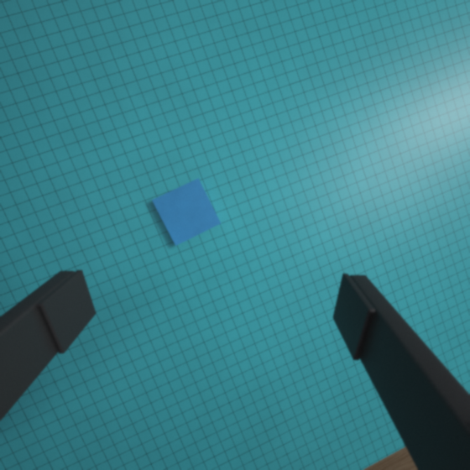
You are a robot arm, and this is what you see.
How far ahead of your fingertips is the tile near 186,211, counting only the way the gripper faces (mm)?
About 113 millimeters.

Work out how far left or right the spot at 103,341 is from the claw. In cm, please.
Roughly 10.9 centimeters to the left.

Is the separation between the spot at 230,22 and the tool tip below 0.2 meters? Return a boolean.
false

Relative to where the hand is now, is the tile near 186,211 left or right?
Left, no doubt.

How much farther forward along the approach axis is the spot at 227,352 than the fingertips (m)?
Roughly 0.073 meters ahead of the tips.

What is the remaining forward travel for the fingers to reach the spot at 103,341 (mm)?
Looks like 64 millimeters.

